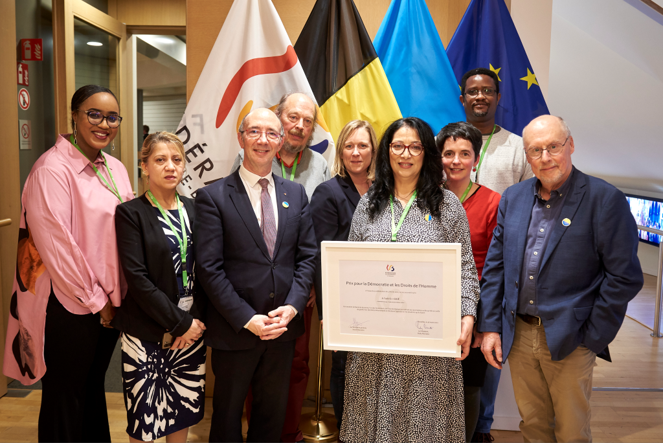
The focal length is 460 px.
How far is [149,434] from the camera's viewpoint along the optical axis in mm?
1858

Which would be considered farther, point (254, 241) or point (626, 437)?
point (626, 437)

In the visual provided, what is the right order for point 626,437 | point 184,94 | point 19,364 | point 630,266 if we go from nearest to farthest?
point 630,266 < point 19,364 < point 626,437 < point 184,94

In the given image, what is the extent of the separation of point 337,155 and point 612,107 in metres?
3.63

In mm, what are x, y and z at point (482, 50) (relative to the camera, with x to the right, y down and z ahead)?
(916, -1043, 2803)

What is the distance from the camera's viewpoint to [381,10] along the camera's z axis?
123 inches

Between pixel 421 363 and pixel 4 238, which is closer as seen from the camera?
pixel 421 363

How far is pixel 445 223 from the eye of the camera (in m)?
1.77

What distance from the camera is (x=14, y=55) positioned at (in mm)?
3051

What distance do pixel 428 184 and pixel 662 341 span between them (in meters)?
3.74

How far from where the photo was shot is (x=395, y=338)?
5.63 feet

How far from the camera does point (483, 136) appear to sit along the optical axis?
8.59ft

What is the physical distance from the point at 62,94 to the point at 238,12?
2.02 m

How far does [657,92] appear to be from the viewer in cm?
388

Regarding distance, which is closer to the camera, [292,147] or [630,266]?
[630,266]

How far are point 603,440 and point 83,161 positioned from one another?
306 cm

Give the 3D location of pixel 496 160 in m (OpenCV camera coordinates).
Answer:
(0.89, -0.33, 2.49)

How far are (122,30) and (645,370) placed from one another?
18.3ft

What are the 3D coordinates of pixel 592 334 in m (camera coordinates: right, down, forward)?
(0.96, 0.42, 1.70)

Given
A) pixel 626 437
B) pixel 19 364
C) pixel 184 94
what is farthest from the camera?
pixel 184 94

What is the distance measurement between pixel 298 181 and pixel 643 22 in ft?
9.90

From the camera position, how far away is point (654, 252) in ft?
19.4

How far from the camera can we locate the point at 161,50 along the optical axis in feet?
24.0
